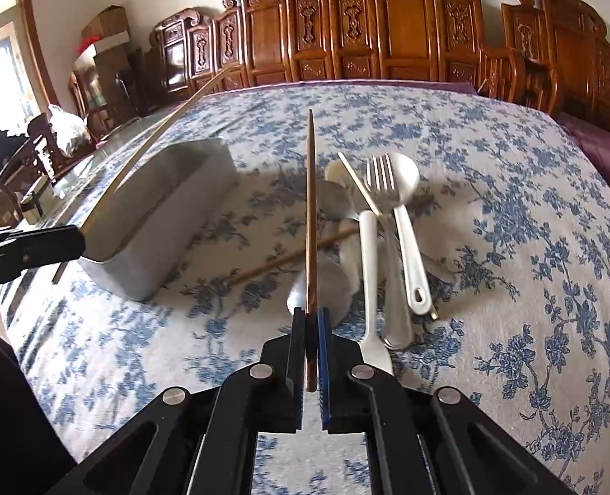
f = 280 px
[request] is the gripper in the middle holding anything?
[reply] yeah, it's holding a thin brown stick that looks like a chopstick.
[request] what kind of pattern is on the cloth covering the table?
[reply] blue flowers and leaves on white
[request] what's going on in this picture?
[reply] a black gripper is working over a cloth-covered table with a pile of utensils and a grey metal container, with carved wooden furniture behind it.
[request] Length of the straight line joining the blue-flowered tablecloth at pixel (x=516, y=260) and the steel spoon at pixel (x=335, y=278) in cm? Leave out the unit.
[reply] 15.3
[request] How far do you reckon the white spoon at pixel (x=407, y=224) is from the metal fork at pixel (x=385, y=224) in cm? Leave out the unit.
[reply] 2.1
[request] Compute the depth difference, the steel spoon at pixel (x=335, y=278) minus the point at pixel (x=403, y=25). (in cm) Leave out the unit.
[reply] -67.1
